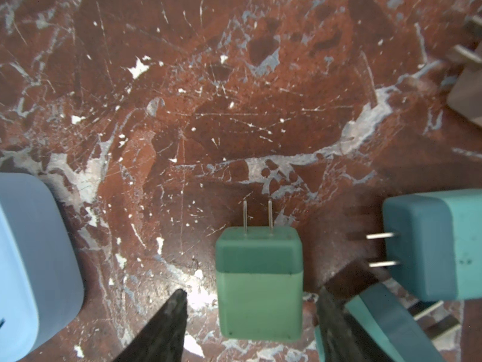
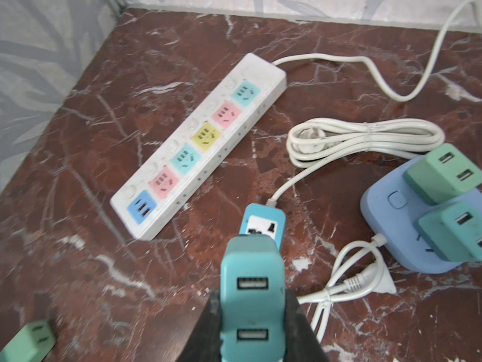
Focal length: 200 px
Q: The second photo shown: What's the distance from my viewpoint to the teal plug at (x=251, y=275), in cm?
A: About 8.0 centimetres.
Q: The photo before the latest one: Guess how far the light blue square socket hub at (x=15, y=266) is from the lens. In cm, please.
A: About 10.9 centimetres.
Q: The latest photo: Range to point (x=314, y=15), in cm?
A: About 38.4 centimetres.
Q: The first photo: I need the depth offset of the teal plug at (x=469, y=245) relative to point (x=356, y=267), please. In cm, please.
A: About -3.3 centimetres.
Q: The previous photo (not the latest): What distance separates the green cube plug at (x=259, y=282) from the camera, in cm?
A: About 9.5 centimetres.
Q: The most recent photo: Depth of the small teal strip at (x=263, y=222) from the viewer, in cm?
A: About 23.7 centimetres.
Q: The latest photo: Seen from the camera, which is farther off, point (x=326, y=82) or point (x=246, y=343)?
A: Point (x=326, y=82).
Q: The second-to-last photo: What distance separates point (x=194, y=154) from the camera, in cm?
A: About 12.3 centimetres.
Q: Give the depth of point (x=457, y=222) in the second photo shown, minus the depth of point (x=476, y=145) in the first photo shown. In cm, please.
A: 5.5 centimetres.
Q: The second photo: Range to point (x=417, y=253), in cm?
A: About 19.2 centimetres.
